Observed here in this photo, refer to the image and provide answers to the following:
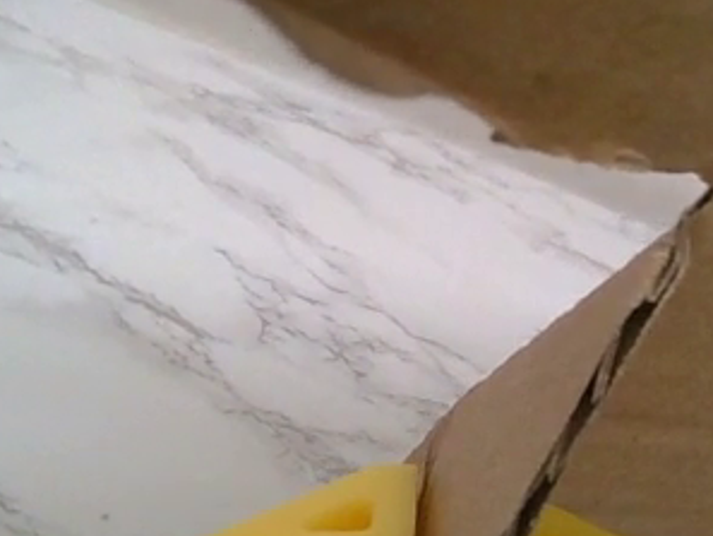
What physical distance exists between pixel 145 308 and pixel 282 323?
0.054 m

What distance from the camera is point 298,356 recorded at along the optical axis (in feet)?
1.180

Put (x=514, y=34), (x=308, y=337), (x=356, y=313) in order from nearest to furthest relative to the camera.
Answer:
(x=514, y=34) → (x=308, y=337) → (x=356, y=313)

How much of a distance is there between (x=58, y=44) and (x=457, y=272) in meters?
0.225

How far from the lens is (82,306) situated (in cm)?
33.3

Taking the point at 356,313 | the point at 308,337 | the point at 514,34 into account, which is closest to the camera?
the point at 514,34

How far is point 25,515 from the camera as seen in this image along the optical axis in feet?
0.861

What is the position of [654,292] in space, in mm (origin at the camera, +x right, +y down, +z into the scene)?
(23, 2, 73)

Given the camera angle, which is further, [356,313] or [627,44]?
[356,313]

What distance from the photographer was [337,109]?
0.542 metres

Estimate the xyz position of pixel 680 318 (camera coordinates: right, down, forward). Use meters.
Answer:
(0.029, 0.004, 0.081)

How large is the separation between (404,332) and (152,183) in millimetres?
125

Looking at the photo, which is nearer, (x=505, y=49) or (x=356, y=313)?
(x=505, y=49)

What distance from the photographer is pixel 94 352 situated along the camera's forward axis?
0.319 meters

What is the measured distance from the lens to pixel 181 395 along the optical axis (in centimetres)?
32.0

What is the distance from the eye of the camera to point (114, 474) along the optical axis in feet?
0.935

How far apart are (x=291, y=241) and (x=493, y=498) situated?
0.351 m

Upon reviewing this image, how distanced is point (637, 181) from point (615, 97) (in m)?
0.582

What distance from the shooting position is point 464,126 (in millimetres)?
606

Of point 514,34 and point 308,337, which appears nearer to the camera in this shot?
point 514,34

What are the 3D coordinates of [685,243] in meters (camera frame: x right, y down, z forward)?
(0.026, -0.002, 0.073)

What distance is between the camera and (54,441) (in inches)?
11.23

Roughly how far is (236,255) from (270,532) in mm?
318
